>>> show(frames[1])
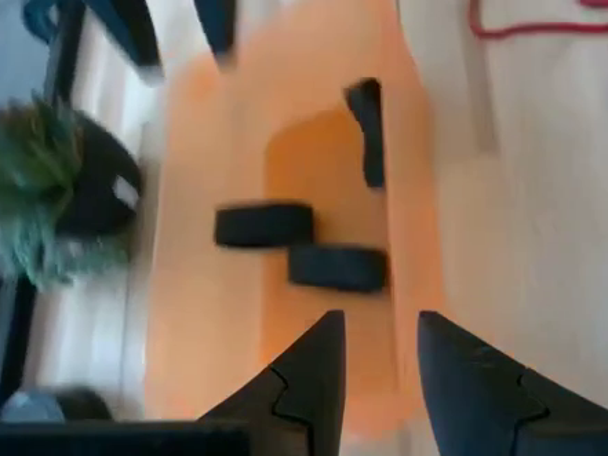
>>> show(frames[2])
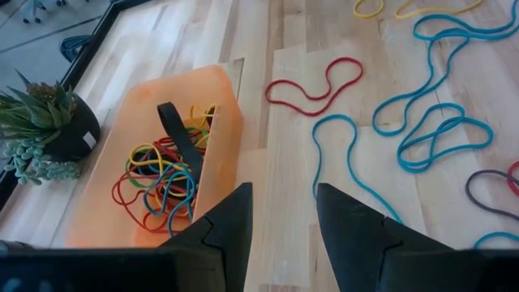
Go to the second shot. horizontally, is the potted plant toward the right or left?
left
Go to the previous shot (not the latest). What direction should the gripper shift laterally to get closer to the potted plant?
left
